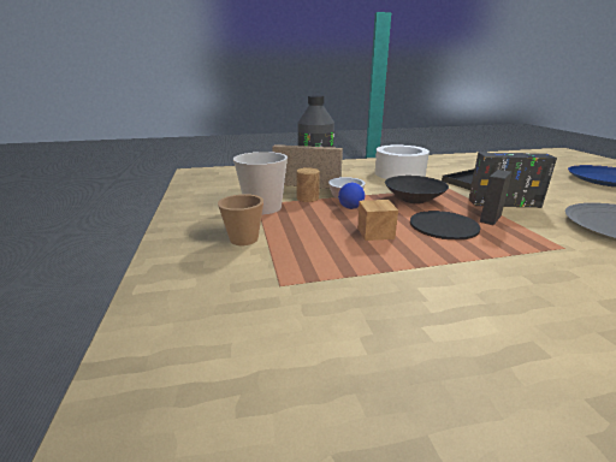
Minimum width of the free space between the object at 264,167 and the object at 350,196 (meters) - 0.083 m
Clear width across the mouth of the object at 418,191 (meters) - 0.095 m
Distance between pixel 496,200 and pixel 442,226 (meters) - 0.079 m
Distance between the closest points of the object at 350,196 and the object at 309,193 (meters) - 0.041 m
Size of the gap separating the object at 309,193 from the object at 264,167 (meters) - 0.027 m
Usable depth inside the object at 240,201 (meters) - 0.048 m
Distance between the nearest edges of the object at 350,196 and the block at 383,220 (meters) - 0.052 m
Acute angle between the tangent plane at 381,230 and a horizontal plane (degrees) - 90 deg
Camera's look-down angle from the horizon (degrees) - 25 deg
